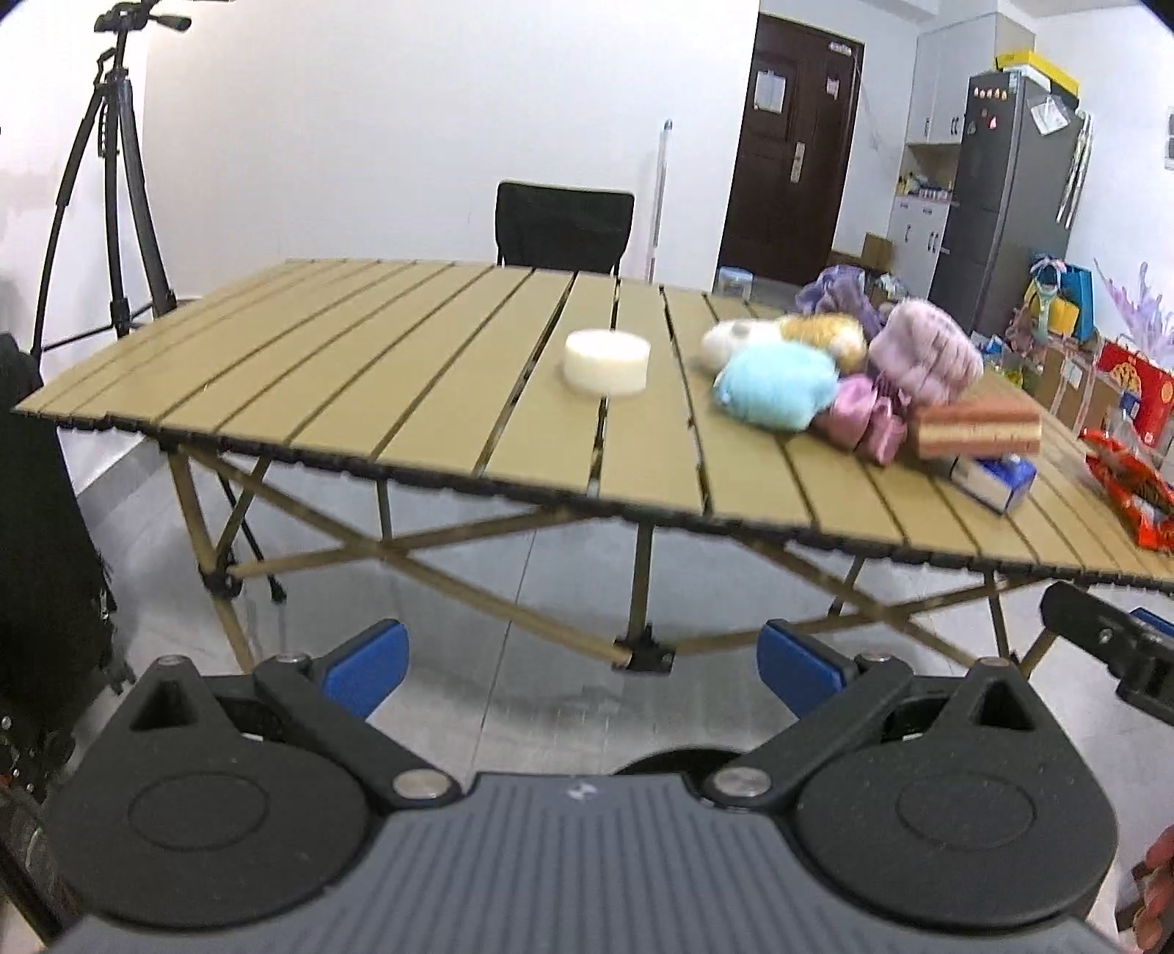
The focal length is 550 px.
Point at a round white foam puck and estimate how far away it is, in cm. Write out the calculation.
Position in the image: (605, 362)
Edge pixels: (563, 358), (647, 367)
Size in the image = sqrt((647 - 563)**2 + (367 - 358)**2) = 84 px
Real size ~ 5.8 cm
Depth = focal length * real size / size in the image = 550 * 5.8 / 84 = 38.0 cm
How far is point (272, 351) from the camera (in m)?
0.396
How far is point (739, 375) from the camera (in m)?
0.356
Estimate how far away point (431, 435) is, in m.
0.300
